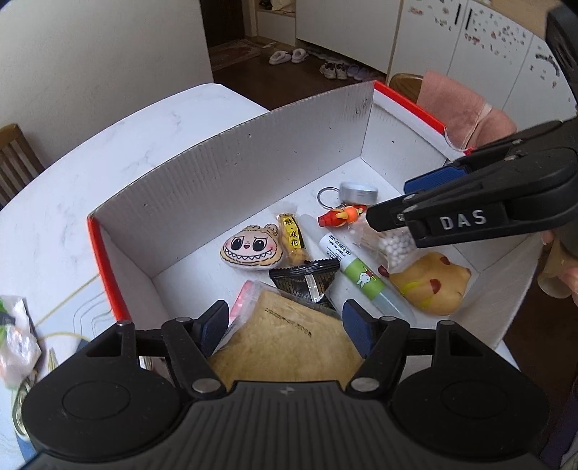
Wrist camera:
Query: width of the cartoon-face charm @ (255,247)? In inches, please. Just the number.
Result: 1.9
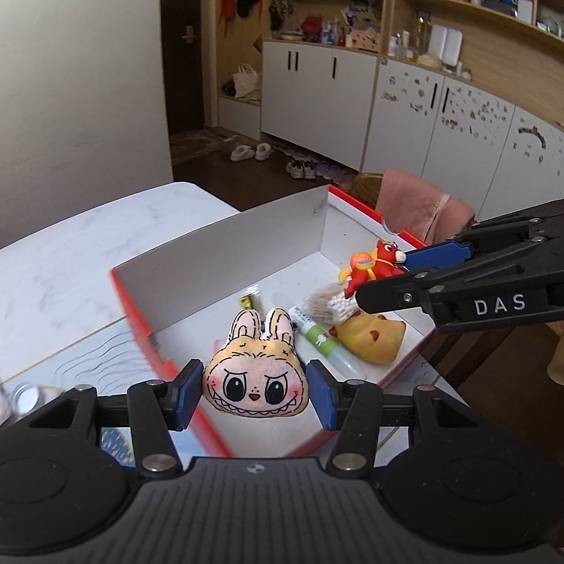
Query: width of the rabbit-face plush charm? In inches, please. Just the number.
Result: 1.7
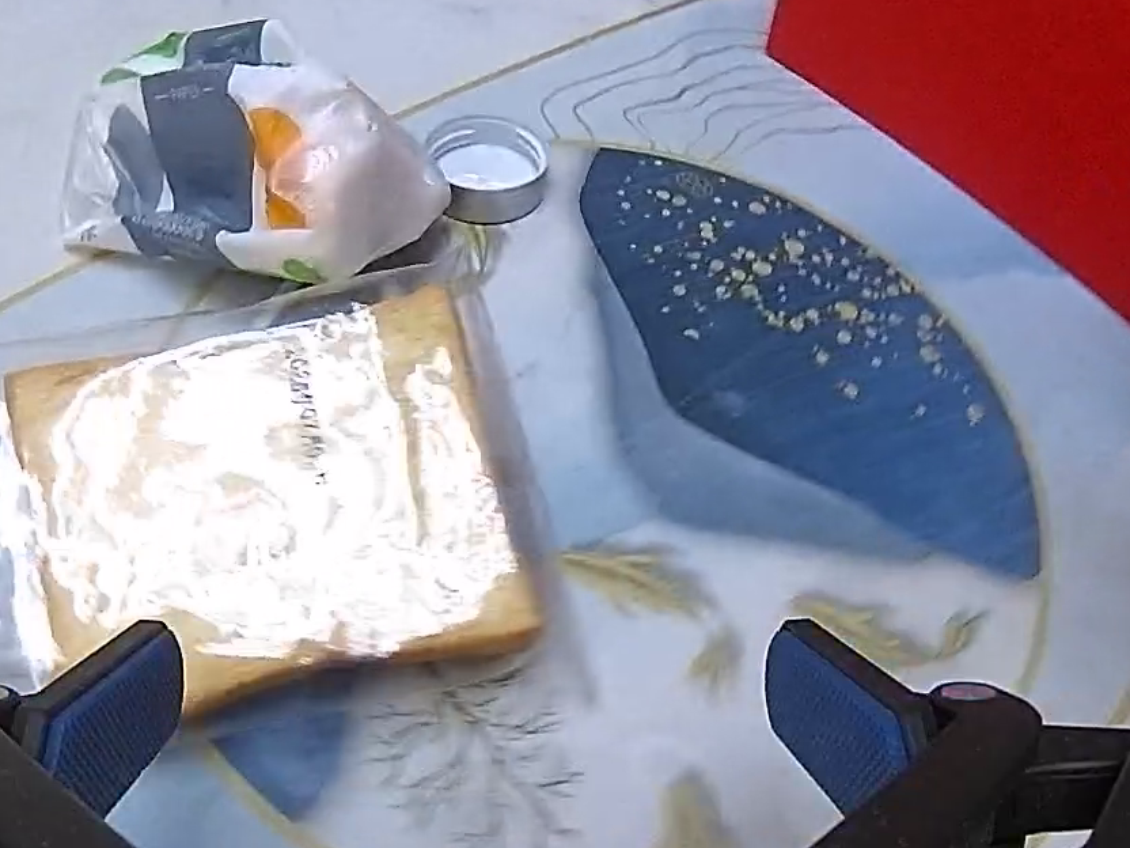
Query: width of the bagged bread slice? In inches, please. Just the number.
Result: 3.7
